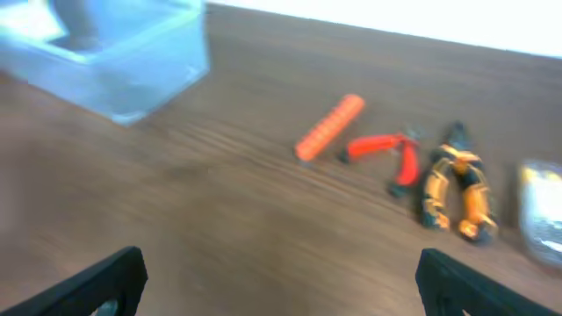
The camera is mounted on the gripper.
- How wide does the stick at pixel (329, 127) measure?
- 2.6 cm
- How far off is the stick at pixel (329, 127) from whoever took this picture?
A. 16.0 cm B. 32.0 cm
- B.
